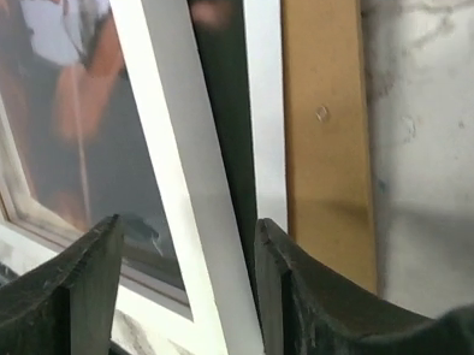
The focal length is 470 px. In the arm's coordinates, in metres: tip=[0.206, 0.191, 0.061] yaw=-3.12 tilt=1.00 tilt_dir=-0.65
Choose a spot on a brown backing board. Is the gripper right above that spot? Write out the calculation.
Brown backing board: at (326, 111)
Where the gripper would land: (268, 202)
Offset right in the image ≈ 0.023 m
Offset up in the image ≈ 0.036 m
Image right, in the arm's axes = (cos(yaw), sin(yaw)) = (cos(-3.12), sin(-3.12)) = (-1.000, -0.022)
Image up, in the arm's axes = (-sin(yaw), cos(yaw)) = (0.022, -1.000)
Move = offset right × image right + offset up × image up = 0.023 × (-1.000, -0.022) + 0.036 × (0.022, -1.000) = (-0.022, -0.037) m
Goal = tip + move = (0.206, 0.191) + (-0.022, -0.037) = (0.184, 0.154) m
Distance to move = √((-0.022)² + (-0.037)²) = 0.043 m
Lined up (within 0.02 m)? 0.043 ≥ 0.02, so no
